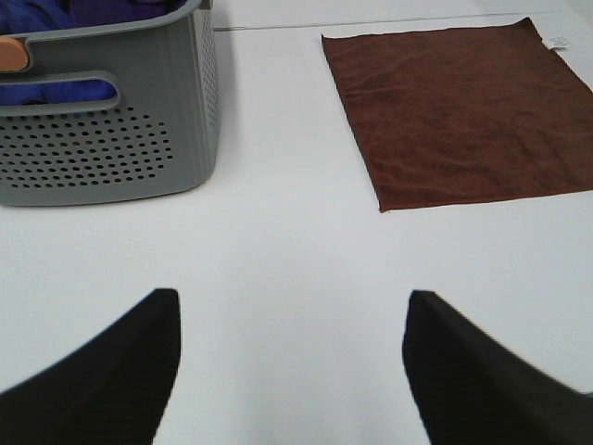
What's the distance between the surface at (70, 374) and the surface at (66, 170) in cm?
38 cm
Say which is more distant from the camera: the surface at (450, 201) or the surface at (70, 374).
The surface at (450, 201)
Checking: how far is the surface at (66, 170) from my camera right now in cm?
42 cm
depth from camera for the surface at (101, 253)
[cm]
43 cm
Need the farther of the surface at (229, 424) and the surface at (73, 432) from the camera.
The surface at (229, 424)
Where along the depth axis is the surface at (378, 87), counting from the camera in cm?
60 cm
